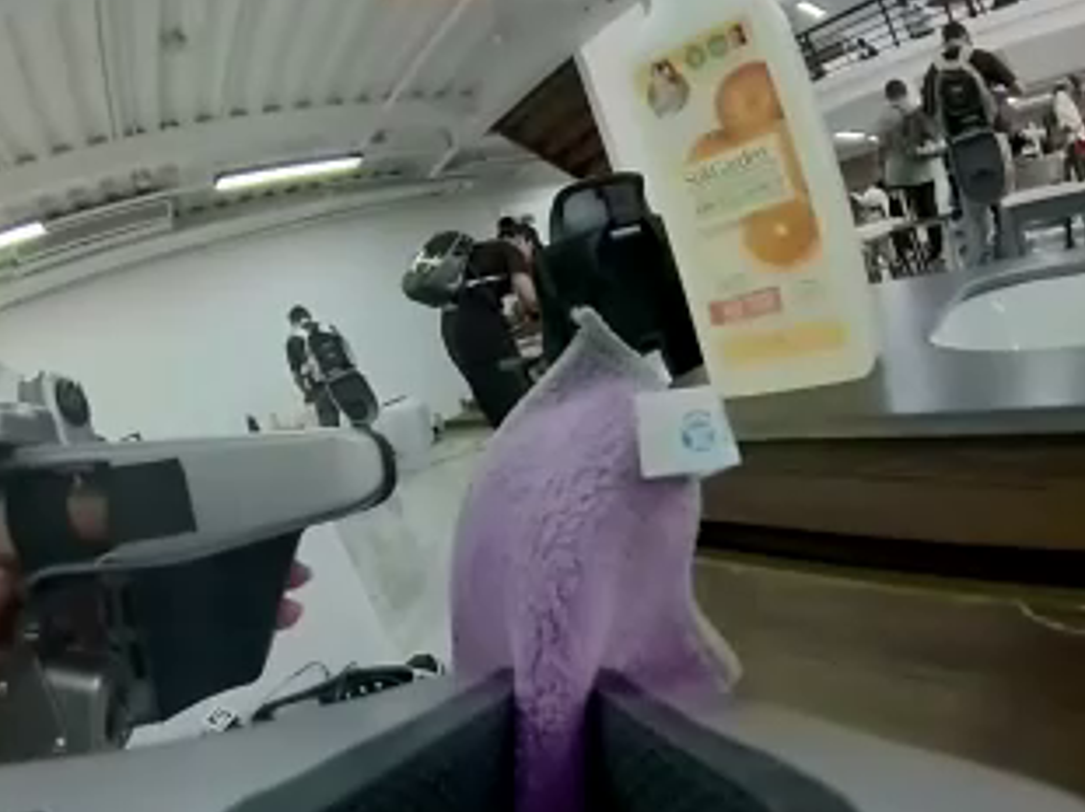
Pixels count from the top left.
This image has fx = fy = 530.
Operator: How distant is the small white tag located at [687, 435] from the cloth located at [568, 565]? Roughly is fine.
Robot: 0.04 m
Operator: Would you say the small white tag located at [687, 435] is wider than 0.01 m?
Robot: Yes
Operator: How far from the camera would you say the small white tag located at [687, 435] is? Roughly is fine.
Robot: 0.11 m
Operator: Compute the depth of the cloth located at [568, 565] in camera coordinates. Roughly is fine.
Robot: 0.10 m
